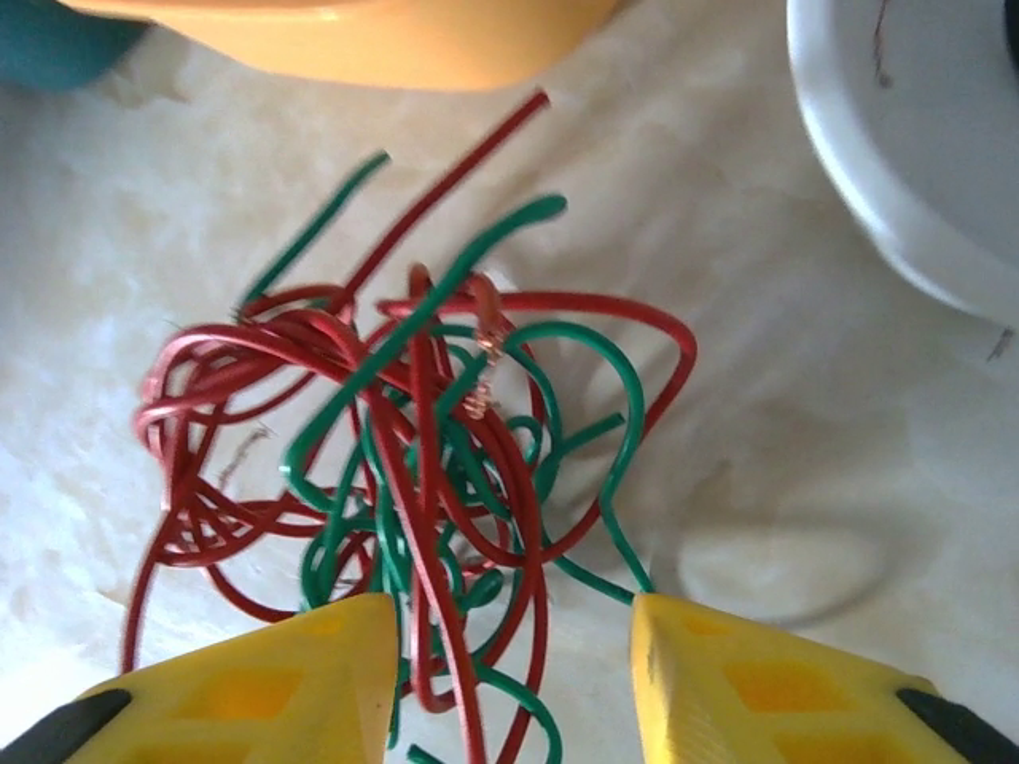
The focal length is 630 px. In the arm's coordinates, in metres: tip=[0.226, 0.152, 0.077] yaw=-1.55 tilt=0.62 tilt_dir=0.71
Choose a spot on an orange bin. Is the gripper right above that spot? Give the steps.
Orange bin: at (398, 43)
Where the gripper would land: (622, 536)
Gap right in the picture ≈ -0.036 m
Gap up in the picture ≈ 0.108 m
Picture right, in the arm's axes = (cos(yaw), sin(yaw)) = (cos(-1.55), sin(-1.55)) = (0.021, -1.000)
Picture up, in the arm's axes = (-sin(yaw), cos(yaw)) = (1.000, 0.021)
Move = gap right × picture right + gap up × picture up = -0.036 × (0.021, -1.000) + 0.108 × (1.000, 0.021) = (0.107, 0.038) m
New position = tip + move = (0.226, 0.152) + (0.107, 0.038) = (0.333, 0.190) m
Distance to move = √(0.107² + 0.038²) = 0.114 m
Lined up (within 0.02 m)? 0.114 ≥ 0.02, so no
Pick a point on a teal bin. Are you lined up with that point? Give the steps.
Teal bin: at (54, 48)
Where the gripper would land: (622, 536)
Gap right in the picture ≈ -0.190 m
Gap up in the picture ≈ 0.153 m
Picture right, in the arm's axes = (cos(yaw), sin(yaw)) = (cos(-1.55), sin(-1.55)) = (0.021, -1.000)
Picture up, in the arm's axes = (-sin(yaw), cos(yaw)) = (1.000, 0.021)
Move = gap right × picture right + gap up × picture up = -0.190 × (0.021, -1.000) + 0.153 × (1.000, 0.021) = (0.149, 0.193) m
New position = tip + move = (0.226, 0.152) + (0.149, 0.193) = (0.375, 0.345) m
Distance to move = √(0.149² + 0.193²) = 0.244 m
Lined up (within 0.02 m)? 0.244 ≥ 0.02, so no
